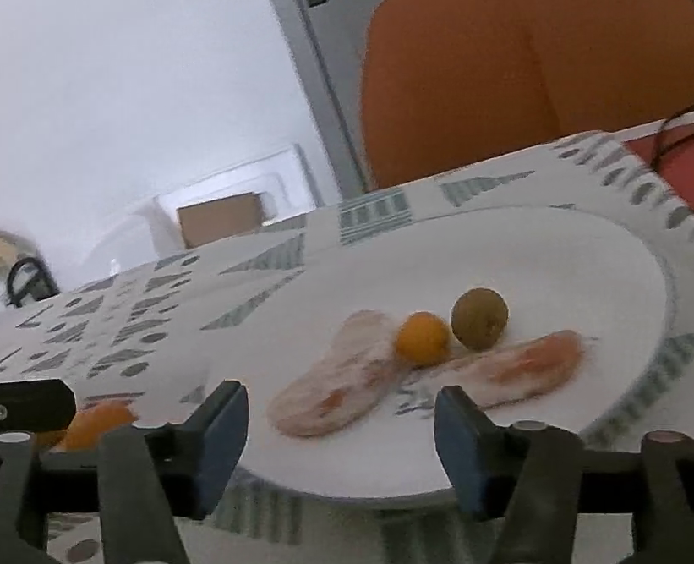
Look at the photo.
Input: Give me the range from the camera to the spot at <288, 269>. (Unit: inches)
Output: 17.5 inches
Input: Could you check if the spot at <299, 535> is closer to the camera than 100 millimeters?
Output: No
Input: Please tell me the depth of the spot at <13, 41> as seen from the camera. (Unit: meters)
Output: 1.571 meters
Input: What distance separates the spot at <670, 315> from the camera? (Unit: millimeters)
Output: 203 millimeters
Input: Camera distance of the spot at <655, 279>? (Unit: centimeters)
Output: 22.7 centimeters
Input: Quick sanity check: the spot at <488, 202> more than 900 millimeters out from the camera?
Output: No
